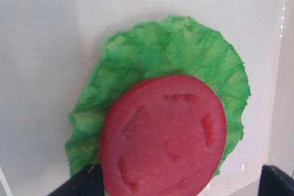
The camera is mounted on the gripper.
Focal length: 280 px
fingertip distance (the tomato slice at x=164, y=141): 4 cm.
